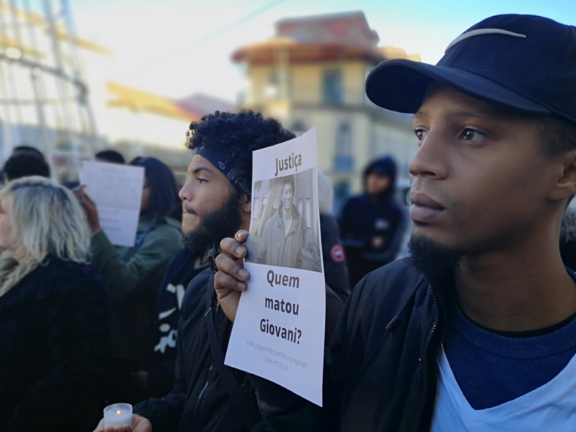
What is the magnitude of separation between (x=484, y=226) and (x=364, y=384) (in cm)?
50

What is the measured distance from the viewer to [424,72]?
119 centimetres

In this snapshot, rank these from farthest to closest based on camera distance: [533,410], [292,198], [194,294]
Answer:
[194,294]
[292,198]
[533,410]

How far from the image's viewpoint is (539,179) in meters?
1.20

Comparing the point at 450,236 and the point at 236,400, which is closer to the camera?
the point at 450,236

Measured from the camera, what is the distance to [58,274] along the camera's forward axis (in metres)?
2.59

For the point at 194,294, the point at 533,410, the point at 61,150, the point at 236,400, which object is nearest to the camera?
the point at 533,410

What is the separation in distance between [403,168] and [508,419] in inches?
1616

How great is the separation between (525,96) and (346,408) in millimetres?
863

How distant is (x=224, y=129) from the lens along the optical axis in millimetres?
2309

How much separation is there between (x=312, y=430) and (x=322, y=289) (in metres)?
0.47

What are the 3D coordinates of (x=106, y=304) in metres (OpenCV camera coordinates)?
(-0.82, 0.40, 2.60)

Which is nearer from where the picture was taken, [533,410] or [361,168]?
[533,410]

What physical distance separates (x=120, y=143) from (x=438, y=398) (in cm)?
3701

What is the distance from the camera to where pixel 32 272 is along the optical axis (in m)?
2.61

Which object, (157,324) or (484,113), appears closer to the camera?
(484,113)

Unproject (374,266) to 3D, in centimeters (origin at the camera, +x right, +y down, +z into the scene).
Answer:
(89, 53, 591)

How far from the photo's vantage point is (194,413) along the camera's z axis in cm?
191

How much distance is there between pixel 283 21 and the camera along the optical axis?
144 ft

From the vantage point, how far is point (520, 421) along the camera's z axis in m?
1.16

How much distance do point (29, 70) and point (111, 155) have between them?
22.2ft

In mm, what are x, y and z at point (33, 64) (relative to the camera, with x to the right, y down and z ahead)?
(-4310, -2554, 9821)

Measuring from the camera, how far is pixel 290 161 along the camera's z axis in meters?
1.37
